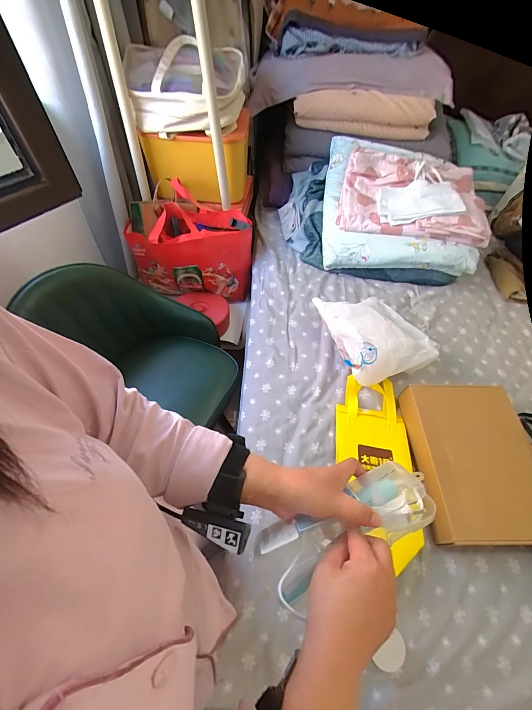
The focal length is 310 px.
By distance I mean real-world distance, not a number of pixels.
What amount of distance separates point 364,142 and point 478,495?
1152 mm

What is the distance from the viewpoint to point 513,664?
1.920 feet

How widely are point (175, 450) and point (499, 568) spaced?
30.46 inches

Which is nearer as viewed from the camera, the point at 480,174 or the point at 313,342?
the point at 313,342

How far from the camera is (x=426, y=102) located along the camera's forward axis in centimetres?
108.9

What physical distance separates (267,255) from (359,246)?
335mm

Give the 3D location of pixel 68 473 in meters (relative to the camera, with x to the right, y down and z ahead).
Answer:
(-0.106, 0.064, 0.167)

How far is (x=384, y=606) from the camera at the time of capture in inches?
10.06

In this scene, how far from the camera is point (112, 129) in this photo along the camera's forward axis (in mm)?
935

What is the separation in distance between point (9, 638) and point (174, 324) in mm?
927

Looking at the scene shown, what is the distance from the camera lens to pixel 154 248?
103.9 cm

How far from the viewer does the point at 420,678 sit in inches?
22.58

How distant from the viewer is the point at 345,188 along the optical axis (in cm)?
111.9

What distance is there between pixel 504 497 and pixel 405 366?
0.351 meters

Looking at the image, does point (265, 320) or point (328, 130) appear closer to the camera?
point (265, 320)

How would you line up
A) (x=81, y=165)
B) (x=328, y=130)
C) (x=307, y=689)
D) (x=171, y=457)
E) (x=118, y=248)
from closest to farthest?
(x=307, y=689), (x=171, y=457), (x=81, y=165), (x=328, y=130), (x=118, y=248)

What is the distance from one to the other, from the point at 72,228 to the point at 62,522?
141.2cm

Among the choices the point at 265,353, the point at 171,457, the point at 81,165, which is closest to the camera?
the point at 171,457

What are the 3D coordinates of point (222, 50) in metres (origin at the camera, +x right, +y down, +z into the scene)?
(-0.139, -0.981, 1.011)

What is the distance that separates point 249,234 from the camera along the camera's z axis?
108.7 cm

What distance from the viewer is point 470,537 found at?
2.109 ft

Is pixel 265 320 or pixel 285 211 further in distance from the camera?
pixel 285 211

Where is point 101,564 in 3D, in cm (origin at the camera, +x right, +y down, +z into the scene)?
(-8.5, 10.8, 16.2)
